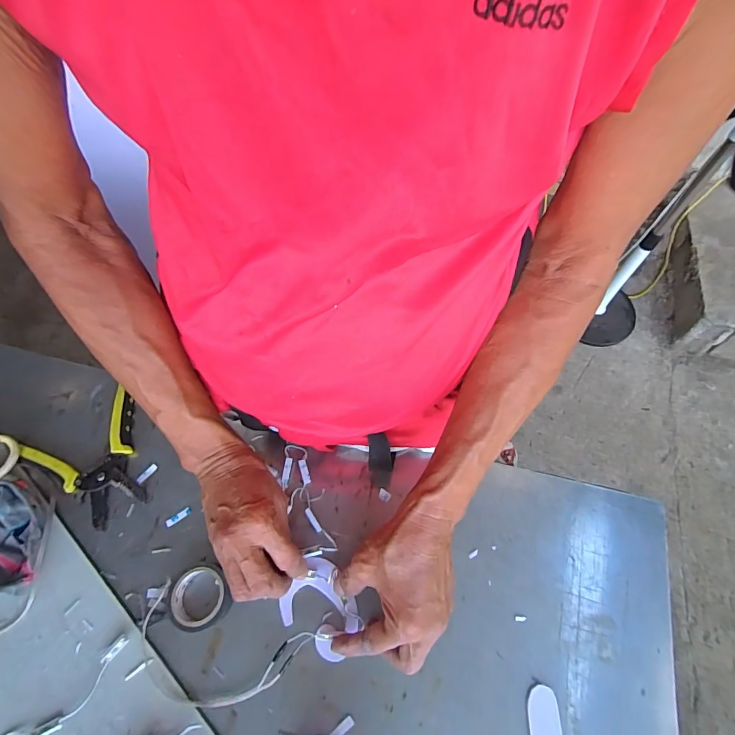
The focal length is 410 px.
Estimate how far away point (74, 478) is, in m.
0.442
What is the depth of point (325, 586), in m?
0.387
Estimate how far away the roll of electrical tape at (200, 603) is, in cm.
39.0
